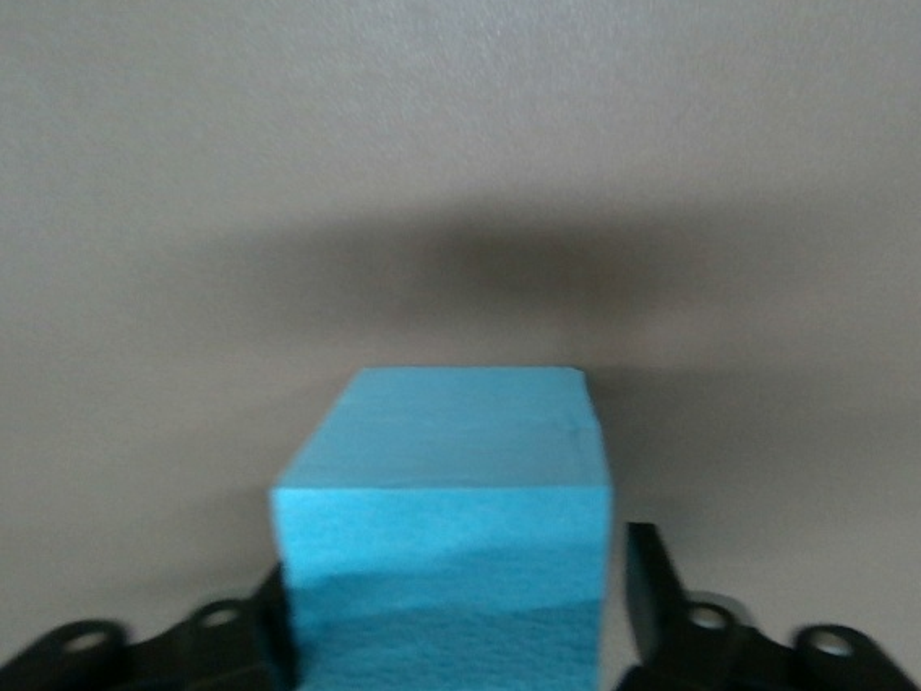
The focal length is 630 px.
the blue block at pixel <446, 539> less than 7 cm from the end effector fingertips yes
